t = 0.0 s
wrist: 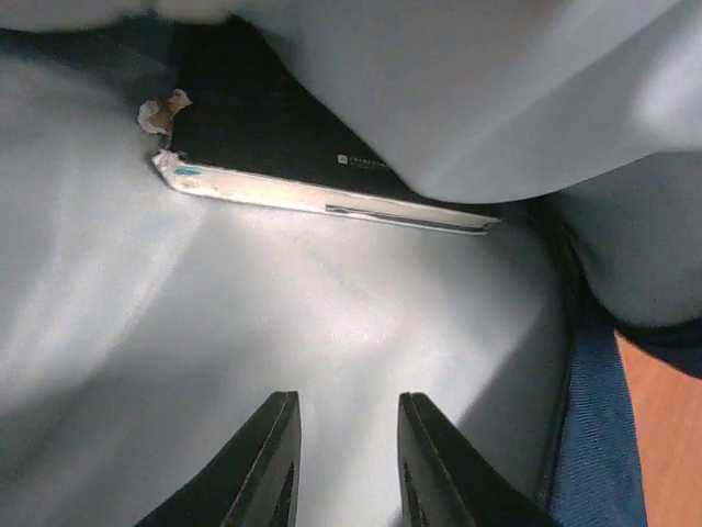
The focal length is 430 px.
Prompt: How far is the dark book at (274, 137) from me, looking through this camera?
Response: 16.6 centimetres

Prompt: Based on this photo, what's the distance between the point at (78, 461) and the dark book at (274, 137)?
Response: 12.7 centimetres

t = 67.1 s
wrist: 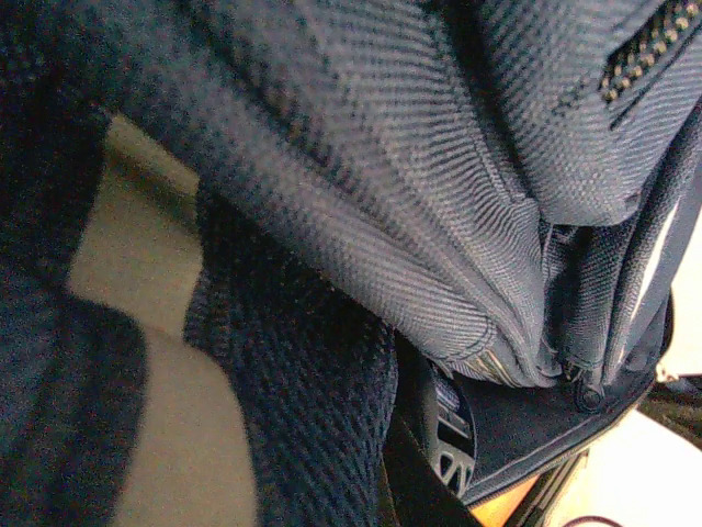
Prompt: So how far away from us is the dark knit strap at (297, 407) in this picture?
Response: 6.5 centimetres

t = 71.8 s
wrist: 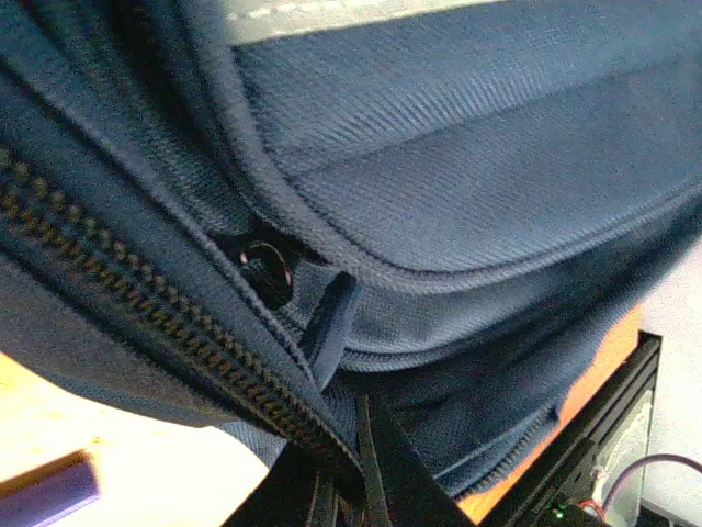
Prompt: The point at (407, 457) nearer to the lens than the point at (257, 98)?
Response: yes

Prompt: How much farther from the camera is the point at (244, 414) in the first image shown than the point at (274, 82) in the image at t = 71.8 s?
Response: 6.9 centimetres

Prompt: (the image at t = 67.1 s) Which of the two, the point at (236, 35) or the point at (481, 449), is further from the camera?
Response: the point at (481, 449)

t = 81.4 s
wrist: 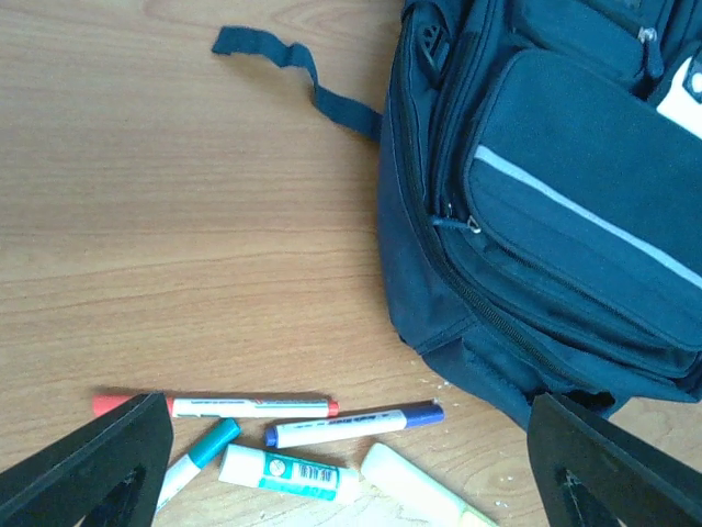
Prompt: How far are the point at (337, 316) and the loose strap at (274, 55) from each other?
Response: 20.0 centimetres

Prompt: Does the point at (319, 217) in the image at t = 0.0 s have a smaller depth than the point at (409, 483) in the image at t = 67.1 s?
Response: no

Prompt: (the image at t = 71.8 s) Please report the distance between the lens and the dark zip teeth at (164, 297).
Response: 6.3 centimetres

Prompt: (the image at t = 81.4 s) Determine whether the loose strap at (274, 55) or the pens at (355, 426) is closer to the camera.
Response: the pens

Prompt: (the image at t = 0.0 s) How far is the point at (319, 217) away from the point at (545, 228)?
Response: 13.8 centimetres

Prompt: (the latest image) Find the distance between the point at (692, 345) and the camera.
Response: 29.3 centimetres

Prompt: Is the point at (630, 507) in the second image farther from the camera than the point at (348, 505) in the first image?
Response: yes

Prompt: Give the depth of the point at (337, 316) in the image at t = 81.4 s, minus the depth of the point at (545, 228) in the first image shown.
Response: 4.8 centimetres

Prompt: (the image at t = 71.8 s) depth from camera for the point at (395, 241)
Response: 10.9 centimetres

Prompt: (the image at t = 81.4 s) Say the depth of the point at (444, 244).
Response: 27.6 centimetres

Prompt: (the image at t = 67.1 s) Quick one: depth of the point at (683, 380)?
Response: 24.8 centimetres

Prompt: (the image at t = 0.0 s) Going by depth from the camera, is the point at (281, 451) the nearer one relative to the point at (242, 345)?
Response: yes

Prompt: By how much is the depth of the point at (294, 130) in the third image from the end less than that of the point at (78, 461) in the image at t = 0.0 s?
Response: 8.2 centimetres

